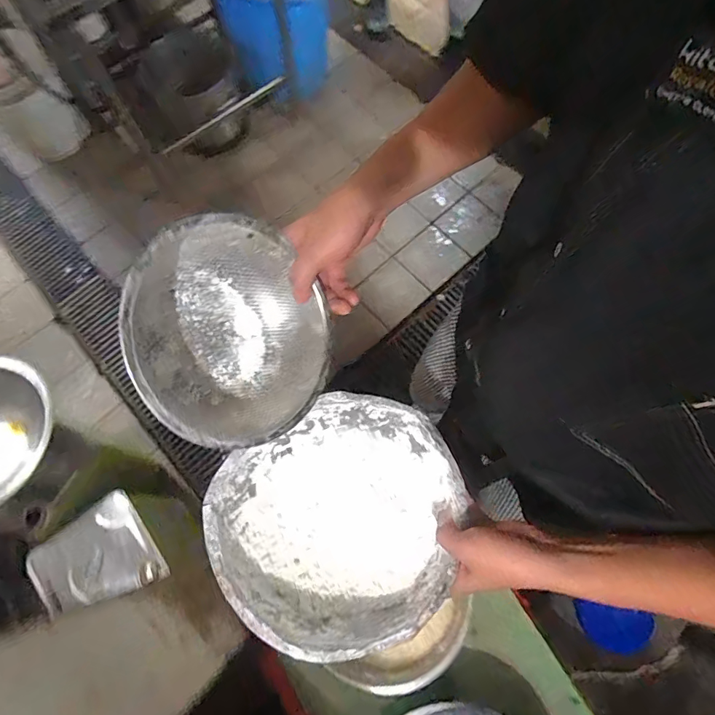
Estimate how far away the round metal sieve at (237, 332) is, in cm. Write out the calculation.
Edges: (224, 213), (224, 450)
Actual size ~ 21.4 cm
Size in pixels = 450 - 213 = 237 px
Focal length ~ 450 px
Distance = focal length * actual size / size in pixels = 450 * 21.4 / 237 = 40.6 cm
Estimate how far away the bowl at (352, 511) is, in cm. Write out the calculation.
Edges: (332, 392), (332, 663)
Actual size ~ 29.6 cm
Size in pixels = 663 - 392 = 271 px
Distance = focal length * actual size / size in pixels = 450 * 29.6 / 271 = 49.2 cm
